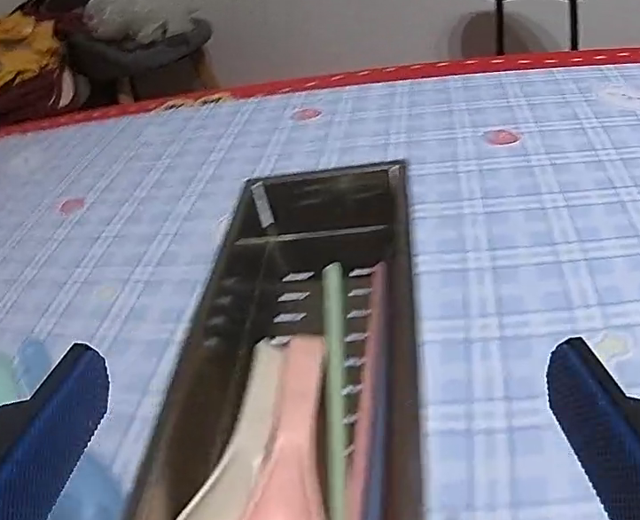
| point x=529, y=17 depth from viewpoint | 108.0 centimeters. |
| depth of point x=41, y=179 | 49.4 centimeters. |
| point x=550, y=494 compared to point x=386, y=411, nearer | Point x=550, y=494. |
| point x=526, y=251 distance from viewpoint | 28.2 centimeters. |
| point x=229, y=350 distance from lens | 24.9 centimeters. |
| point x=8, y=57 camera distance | 87.6 centimeters. |
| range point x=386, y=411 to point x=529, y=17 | 114.0 centimeters. |
